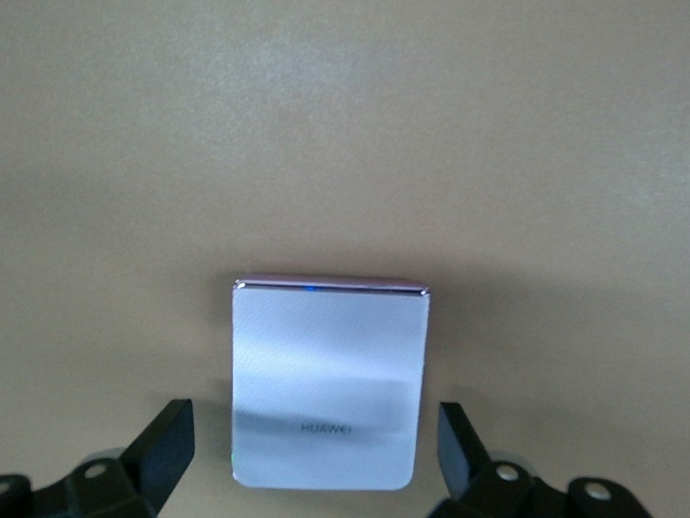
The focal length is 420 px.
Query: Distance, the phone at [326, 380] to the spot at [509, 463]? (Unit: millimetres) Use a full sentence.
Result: From the phone at [326, 380] to the spot at [509, 463] it is 70 millimetres.
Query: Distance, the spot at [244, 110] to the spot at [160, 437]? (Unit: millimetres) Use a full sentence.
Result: From the spot at [244, 110] to the spot at [160, 437] it is 116 millimetres.
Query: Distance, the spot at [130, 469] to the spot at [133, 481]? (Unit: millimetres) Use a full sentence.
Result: From the spot at [130, 469] to the spot at [133, 481] it is 3 millimetres.
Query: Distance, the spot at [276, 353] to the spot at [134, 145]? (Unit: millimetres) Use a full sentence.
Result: From the spot at [276, 353] to the spot at [134, 145] it is 97 millimetres.
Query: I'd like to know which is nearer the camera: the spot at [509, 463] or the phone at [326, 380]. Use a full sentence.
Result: Between the phone at [326, 380] and the spot at [509, 463], the nearer to the camera turns out to be the spot at [509, 463].
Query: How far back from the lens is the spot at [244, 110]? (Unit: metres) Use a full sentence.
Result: The camera sees the spot at [244, 110] at a depth of 0.158 metres.
